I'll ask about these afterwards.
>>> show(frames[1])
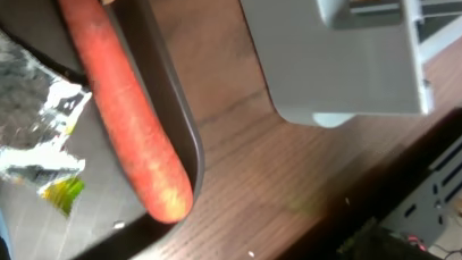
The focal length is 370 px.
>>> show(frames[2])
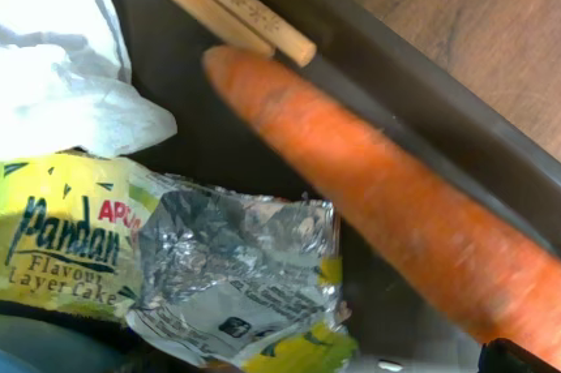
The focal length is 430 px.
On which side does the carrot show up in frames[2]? right
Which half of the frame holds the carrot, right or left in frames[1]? left
